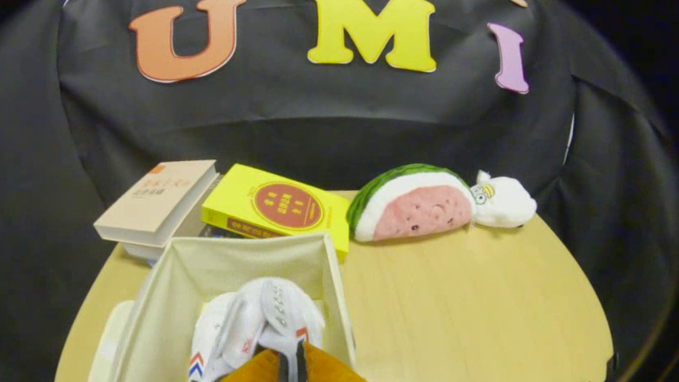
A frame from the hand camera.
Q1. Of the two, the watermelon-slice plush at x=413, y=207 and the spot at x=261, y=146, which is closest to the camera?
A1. the watermelon-slice plush at x=413, y=207

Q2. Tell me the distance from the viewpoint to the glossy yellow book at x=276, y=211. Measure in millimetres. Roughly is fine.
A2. 429 millimetres

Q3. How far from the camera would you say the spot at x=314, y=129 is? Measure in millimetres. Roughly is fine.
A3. 652 millimetres

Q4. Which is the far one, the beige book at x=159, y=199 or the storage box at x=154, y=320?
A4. the beige book

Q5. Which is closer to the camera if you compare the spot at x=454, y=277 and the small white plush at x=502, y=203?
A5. the spot at x=454, y=277

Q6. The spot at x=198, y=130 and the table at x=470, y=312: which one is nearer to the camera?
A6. the table at x=470, y=312

